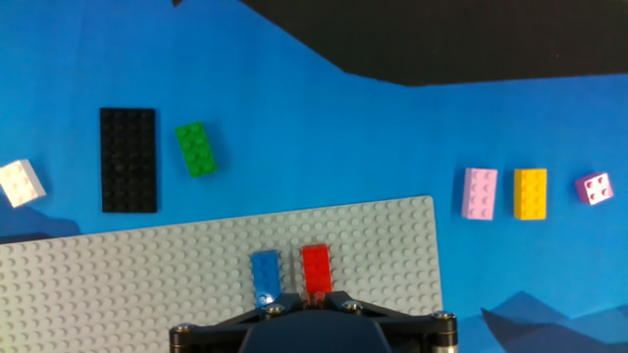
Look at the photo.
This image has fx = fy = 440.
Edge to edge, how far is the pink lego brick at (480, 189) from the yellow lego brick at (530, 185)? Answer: about 0.015 m
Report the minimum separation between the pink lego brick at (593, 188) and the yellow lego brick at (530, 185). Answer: about 0.024 m
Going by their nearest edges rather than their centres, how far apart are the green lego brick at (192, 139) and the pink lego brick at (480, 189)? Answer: about 0.156 m
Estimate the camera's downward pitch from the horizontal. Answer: about 85 degrees
